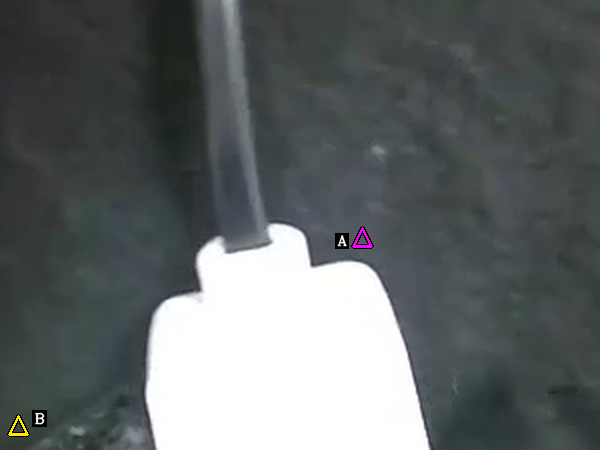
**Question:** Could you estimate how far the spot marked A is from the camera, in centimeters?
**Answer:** Depth: 11.0 cm.

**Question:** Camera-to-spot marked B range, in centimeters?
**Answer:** Its depth is about 11.6 cm.

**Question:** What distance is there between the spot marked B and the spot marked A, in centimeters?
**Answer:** About 5.1 cm.

